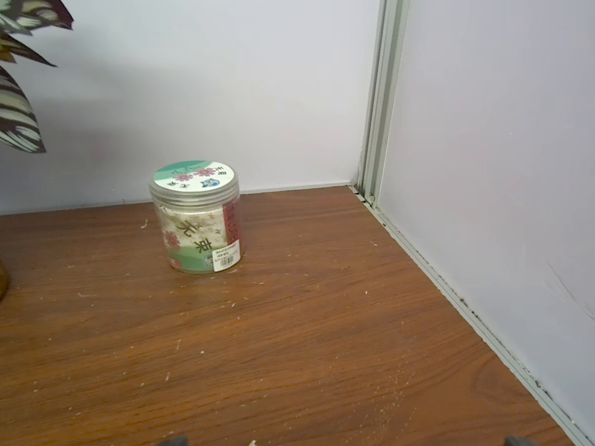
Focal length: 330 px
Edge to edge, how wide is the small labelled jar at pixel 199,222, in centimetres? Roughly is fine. 8 cm or so.
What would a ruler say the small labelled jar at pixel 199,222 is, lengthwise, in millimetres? around 114 mm
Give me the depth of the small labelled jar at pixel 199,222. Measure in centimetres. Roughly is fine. Close to 33 cm.
